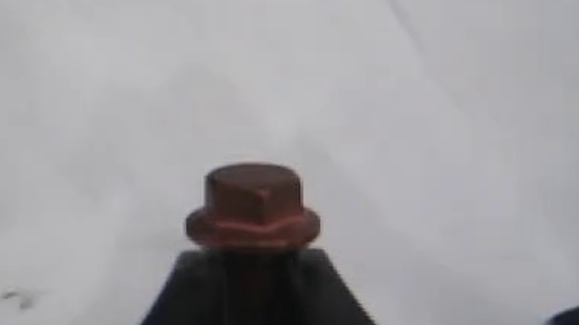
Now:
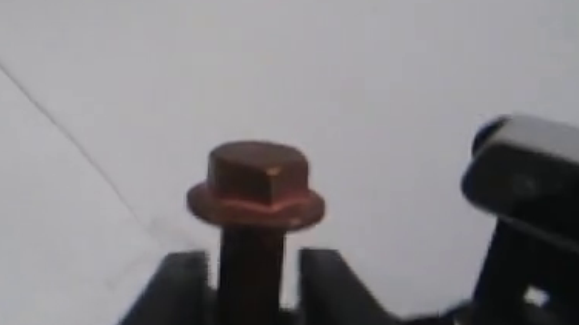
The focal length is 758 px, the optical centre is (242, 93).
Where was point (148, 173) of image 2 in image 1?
[395, 54]
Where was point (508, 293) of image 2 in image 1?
moved
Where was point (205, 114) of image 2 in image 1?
out of view
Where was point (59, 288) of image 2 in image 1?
[301, 162]
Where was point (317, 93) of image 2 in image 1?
out of view
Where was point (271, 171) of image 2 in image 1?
moved
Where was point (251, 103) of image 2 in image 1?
out of view
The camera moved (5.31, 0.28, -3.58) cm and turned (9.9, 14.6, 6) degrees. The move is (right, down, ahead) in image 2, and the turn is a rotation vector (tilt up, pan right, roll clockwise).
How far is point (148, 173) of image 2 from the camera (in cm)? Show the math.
In image 1: (395, 54)
Lens distortion: small
Corrected for the turn = (395, 54) rotated by (-9.9, -14.6, -6) degrees = (202, 180)
Shift in x = 202 - 148 = 54 px
Pixels from centre = 202 - 242 = -40 px
Depth = (focal length * move right - pixels from centre * move ahead) / shift = (758 * 5.31 - (-40) * (-3.58)) / 54 = (4024.98 - 143.2) / 54 = 3881.78 / 54 = 71.9 cm
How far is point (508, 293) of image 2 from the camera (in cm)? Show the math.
In image 1: it moved, so can't triangulate
Estimated depth ~ 20.1 cm
